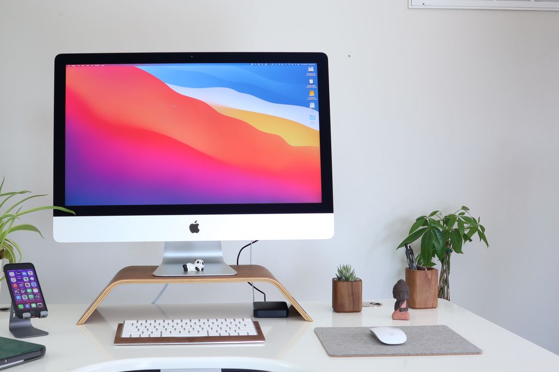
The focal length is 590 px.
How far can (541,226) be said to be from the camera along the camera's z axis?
235 centimetres

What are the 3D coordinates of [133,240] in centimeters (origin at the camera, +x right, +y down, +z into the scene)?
(-39, 14, 153)

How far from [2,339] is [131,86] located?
0.73m

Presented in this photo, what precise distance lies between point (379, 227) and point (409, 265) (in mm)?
219

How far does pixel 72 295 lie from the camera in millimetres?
2060

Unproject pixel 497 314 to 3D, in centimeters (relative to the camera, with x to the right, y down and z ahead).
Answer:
(80, 48, 233)

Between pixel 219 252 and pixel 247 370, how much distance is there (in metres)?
0.43

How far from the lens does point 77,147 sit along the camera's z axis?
1534 mm

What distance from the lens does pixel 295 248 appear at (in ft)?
7.13

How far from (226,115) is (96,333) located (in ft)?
2.17

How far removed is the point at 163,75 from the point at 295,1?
2.51 feet

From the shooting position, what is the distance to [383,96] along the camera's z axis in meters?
2.23

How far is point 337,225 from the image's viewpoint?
2203 mm

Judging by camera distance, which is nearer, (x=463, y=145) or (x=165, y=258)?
(x=165, y=258)

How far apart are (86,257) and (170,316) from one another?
65 cm

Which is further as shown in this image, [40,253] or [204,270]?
[40,253]

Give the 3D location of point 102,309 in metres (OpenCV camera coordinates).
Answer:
(-0.51, 0.35, 1.63)

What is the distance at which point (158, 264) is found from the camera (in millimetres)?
2125

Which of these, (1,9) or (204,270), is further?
(1,9)

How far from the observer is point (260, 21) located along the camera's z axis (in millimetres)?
2141

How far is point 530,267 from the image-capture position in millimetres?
2343
